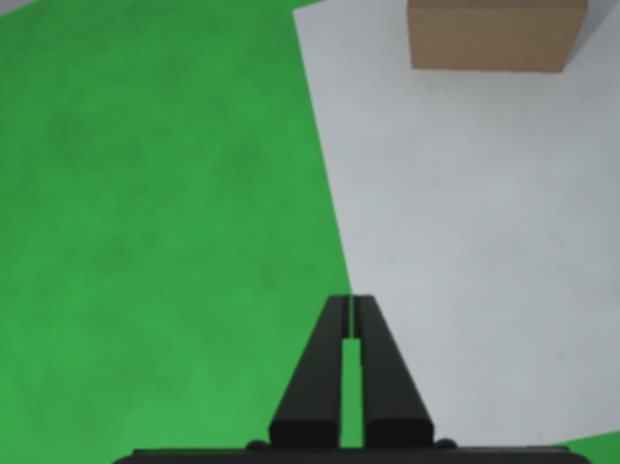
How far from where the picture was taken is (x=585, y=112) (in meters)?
0.343

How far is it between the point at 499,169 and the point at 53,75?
0.443 m

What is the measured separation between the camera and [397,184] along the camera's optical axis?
367mm

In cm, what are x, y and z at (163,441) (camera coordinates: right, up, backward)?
(-10.7, -15.4, -36.3)

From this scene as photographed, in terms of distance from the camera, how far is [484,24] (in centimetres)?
32.1

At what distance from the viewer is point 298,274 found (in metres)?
0.370

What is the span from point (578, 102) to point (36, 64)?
520 mm

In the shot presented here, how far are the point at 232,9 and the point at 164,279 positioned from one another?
0.878 ft

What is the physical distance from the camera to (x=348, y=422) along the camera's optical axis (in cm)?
33.1

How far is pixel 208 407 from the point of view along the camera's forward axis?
0.361 metres

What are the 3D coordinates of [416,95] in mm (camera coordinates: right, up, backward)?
(91, 116, -384)

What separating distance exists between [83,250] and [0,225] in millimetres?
94

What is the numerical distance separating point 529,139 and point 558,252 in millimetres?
92

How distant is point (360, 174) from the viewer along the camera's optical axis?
37.8 cm

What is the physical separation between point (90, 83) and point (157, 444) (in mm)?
341

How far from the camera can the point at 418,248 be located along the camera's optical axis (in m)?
0.350

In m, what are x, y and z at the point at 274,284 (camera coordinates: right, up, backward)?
(-0.026, -0.041, -0.373)

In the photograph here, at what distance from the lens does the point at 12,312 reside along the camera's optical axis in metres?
0.428
